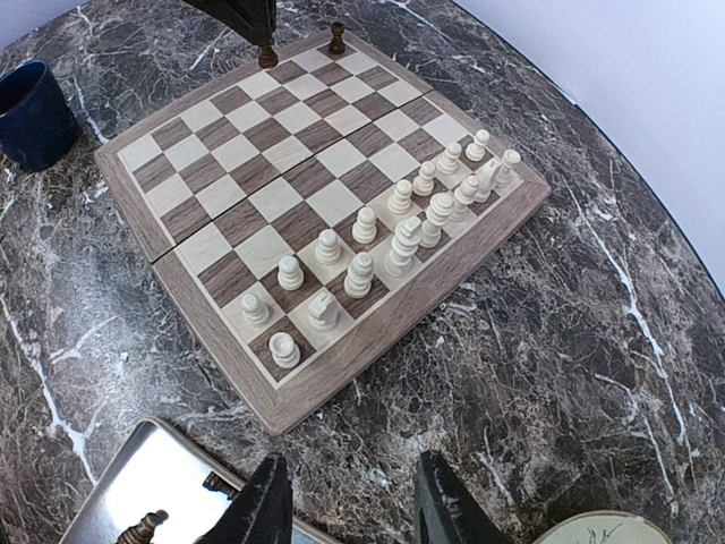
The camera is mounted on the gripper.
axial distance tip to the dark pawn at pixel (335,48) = 34.1 centimeters
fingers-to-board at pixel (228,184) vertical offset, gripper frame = up by 2.8 centimeters
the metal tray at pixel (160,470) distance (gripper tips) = 19.1 centimeters
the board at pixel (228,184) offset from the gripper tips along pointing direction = 21.4 centimeters
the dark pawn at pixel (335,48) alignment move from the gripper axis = left by 1.8 centimeters, up by 14.1 centimeters
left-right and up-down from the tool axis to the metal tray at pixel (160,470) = left by 12.7 centimeters, down by 12.2 centimeters
